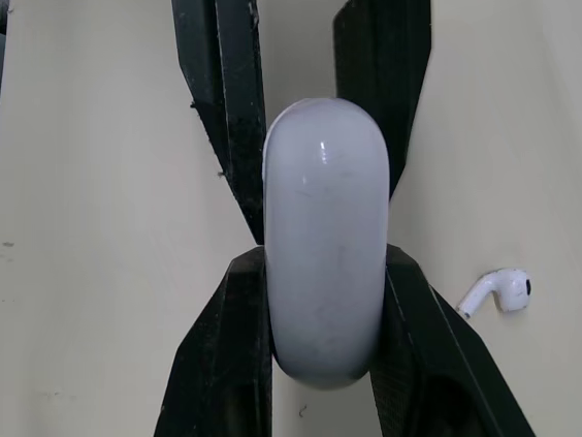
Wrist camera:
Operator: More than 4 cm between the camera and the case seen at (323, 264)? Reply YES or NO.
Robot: YES.
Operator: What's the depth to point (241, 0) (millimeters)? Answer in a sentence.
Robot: Point (241, 0) is at a depth of 82 mm.
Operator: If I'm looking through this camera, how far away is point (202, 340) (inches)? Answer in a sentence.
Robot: In camera coordinates, point (202, 340) has a depth of 2.5 in.
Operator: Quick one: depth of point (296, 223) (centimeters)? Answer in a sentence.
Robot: The camera sees point (296, 223) at a depth of 6.5 cm.
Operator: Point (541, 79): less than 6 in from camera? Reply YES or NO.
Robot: NO.
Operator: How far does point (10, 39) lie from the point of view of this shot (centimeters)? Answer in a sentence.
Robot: From the viewpoint of this photo, point (10, 39) is 19.3 cm away.
